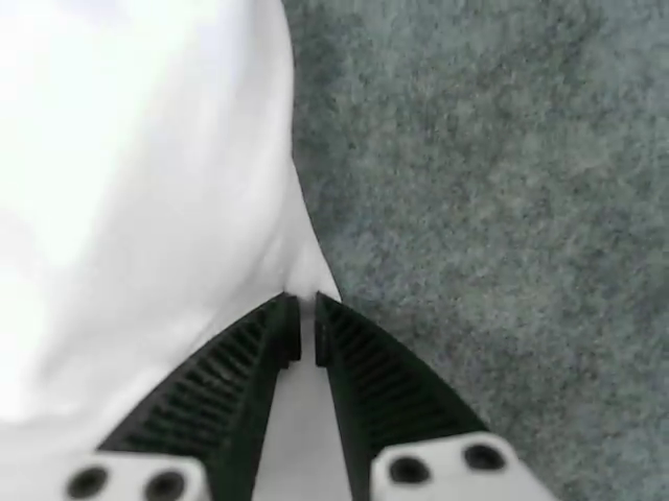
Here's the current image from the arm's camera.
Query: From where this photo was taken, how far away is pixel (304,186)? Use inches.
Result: 4.7 inches.
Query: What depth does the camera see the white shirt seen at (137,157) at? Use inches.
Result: 4.4 inches.
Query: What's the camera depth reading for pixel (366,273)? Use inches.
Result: 4.9 inches.
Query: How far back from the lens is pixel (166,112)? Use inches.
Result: 4.4 inches.
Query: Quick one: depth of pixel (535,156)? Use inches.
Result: 4.8 inches.
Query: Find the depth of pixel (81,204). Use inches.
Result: 4.4 inches.
